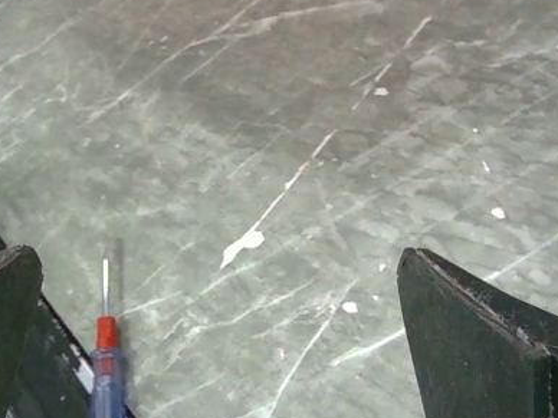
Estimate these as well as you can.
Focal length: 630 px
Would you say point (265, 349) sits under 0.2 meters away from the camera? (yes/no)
no
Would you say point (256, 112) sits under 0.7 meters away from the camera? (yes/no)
yes
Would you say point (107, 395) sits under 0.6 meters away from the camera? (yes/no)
yes
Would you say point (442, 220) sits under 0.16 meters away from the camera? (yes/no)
no
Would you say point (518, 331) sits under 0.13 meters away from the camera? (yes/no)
yes
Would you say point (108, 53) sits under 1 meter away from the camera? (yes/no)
yes
